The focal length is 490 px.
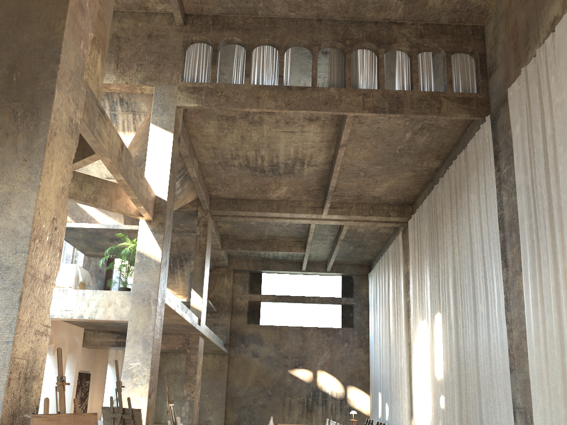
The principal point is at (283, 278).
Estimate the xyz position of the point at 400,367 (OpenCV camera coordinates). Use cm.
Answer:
(473, 361, 1976)

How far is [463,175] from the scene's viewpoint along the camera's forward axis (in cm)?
1361

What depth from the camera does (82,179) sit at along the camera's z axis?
1065 centimetres

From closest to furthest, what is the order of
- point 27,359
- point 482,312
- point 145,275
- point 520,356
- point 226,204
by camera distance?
point 27,359
point 520,356
point 145,275
point 482,312
point 226,204

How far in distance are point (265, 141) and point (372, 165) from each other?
149 inches

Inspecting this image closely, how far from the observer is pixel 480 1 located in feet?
40.2

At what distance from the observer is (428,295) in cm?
1646

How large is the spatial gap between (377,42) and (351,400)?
63.2 feet

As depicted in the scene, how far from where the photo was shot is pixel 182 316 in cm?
1412

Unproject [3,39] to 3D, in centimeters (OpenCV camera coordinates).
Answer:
(-276, -236, 480)

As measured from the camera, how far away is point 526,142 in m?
10.1

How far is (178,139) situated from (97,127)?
4.79 m

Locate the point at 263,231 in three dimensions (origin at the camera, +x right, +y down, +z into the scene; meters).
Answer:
(-0.94, -2.26, 23.31)

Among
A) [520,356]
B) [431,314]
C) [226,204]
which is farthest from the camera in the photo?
[226,204]

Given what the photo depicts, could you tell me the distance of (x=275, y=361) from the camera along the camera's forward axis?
90.0ft

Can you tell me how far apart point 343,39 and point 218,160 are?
18.5ft

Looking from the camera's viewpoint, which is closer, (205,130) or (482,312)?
(482,312)

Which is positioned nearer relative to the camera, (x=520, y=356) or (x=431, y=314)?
(x=520, y=356)

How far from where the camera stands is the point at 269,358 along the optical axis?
27.5 metres

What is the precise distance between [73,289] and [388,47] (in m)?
10.3

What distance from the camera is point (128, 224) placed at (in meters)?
14.7

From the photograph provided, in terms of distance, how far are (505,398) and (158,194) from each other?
922 centimetres

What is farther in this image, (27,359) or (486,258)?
(486,258)
